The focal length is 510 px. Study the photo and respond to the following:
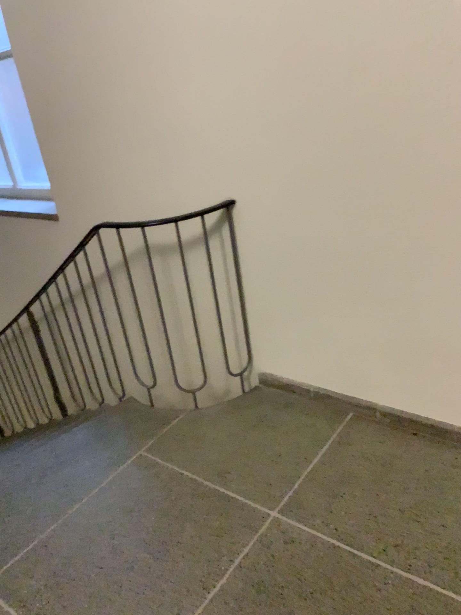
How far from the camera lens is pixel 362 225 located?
6.13 ft

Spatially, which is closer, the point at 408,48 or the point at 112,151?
the point at 408,48

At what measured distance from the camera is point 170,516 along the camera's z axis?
1.83 meters

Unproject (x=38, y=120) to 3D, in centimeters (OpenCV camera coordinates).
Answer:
(-104, -98, 280)

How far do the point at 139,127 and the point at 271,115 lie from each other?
73cm

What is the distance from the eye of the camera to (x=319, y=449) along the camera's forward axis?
202 cm

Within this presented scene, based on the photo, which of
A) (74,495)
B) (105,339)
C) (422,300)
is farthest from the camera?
(105,339)

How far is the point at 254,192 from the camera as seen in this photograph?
2.10 meters

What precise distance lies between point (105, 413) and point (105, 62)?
5.40 feet

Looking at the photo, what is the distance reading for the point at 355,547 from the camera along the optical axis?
159 cm

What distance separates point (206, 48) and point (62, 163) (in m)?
1.22

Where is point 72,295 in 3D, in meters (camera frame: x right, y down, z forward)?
(-0.96, -0.03, 3.15)

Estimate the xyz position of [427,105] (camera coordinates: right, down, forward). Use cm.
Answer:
(60, -59, 156)

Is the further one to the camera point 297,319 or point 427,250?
point 297,319

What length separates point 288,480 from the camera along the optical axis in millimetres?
1892

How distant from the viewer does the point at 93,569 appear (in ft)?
5.50

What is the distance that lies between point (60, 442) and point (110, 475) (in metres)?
0.40

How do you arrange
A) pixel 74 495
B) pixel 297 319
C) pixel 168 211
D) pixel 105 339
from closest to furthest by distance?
pixel 74 495 → pixel 297 319 → pixel 168 211 → pixel 105 339

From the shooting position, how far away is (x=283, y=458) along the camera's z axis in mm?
2004

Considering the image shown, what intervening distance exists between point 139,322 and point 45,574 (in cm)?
123

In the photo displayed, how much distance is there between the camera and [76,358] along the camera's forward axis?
305cm

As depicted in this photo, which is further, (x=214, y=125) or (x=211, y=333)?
(x=211, y=333)

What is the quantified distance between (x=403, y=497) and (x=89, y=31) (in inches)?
90.7
